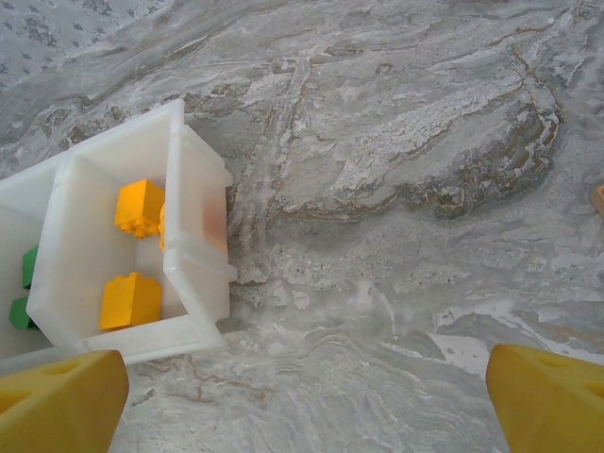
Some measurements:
How far is the lego at column 133, row 296 beyond where the jaws currently end, along the gripper axis? Tell me briefly. -> 16.5 cm along the approach axis.
With respect to the gripper, is the lego at column 133, row 296 located on the left or on the right? Tell me briefly. -> From what I can see, left.
